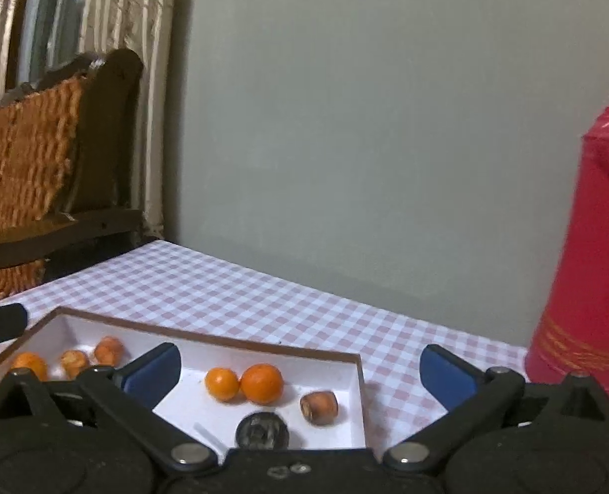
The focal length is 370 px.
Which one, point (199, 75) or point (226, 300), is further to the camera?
point (199, 75)

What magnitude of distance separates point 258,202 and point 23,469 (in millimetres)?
616

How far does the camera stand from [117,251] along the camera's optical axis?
67.8cm

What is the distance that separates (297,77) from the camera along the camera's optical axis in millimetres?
555

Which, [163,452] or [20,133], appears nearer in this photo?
[163,452]

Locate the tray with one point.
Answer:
(350, 400)

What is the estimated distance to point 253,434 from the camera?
248 mm

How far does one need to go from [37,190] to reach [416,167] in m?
0.729

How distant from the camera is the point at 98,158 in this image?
627 millimetres

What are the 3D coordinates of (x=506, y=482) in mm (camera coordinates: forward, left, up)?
(43, -32, -37)

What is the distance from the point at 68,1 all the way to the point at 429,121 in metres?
1.544

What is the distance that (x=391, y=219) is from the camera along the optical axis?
1.743 feet

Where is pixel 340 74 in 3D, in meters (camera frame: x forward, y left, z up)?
(0.520, -0.054, 0.261)

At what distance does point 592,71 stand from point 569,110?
7.1cm

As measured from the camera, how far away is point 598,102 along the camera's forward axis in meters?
0.345

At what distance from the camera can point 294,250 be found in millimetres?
627

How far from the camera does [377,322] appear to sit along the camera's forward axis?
48.4 centimetres

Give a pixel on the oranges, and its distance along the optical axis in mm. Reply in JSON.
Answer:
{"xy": [262, 383], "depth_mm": 303}

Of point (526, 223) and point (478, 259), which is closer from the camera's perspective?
point (526, 223)
